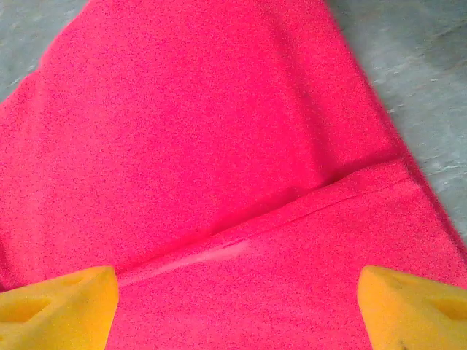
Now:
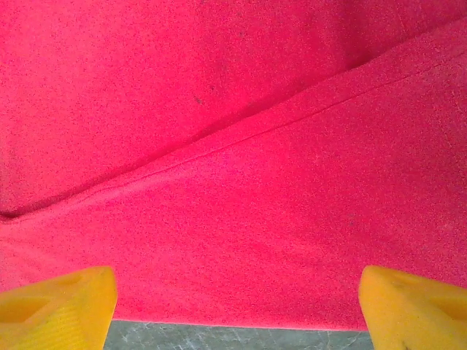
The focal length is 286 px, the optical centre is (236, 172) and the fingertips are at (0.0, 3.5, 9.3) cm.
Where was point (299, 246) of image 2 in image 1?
[304, 310]
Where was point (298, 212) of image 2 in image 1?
[301, 285]
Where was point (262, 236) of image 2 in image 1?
[272, 303]
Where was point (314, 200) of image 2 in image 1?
[311, 276]
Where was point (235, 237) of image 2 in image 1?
[250, 304]
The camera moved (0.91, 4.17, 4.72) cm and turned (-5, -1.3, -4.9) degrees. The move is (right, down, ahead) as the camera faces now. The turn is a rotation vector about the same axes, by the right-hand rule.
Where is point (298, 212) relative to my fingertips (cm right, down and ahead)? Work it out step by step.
Same point in image 1: (301, 285)
Lens distortion: small
With the camera's turn undone = (301, 285) rotated by (5, 1.3, 4.9) degrees = (297, 263)
Shift in y = 263 - 212 = 51 px
Pixels from centre = 263 - 172 = 91 px
Depth = (focal length * move down - pixels from centre * move ahead) / shift = (286 * 4.17 - 91 * 4.72) / 51 = (1192.62 - 429.52) / 51 = 763.1 / 51 = 15.0 cm
Right of the camera = (x - centre x) * depth / focal length = (298 - 236) * 15.0 / 286 = 3.3 cm
Down from the camera = (y - centre y) * depth / focal length = (212 - 172) * 15.0 / 286 = 2.1 cm
Offset = (right, down, depth) - fingertips = (3.3, 2.1, 15.0) - (0.0, 3.5, 9.3) = (3.3, -1.4, 5.7) cm
Is that point where the fingertips would close? no
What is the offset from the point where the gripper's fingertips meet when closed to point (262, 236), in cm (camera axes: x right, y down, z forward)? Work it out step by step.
Same point in image 1: (272, 303)
Lens distortion: small
With the camera's turn undone = (272, 303) rotated by (5, 1.3, 4.9) degrees = (267, 277)
Shift in y = 277 - 236 = 41 px
Pixels from centre = 277 - 172 = 105 px
Depth = (focal length * move down - pixels from centre * move ahead) / shift = (286 * 4.17 - 105 * 4.72) / 41 = (1192.62 - 495.6) / 41 = 697.02 / 41 = 17.0 cm
Right of the camera = (x - centre x) * depth / focal length = (262 - 236) * 17.0 / 286 = 1.5 cm
Down from the camera = (y - centre y) * depth / focal length = (236 - 172) * 17.0 / 286 = 3.8 cm
Offset = (right, down, depth) - fingertips = (1.5, 3.8, 17.0) - (0.0, 3.5, 9.3) = (1.5, 0.3, 7.7) cm
Is that point where the fingertips would close? no
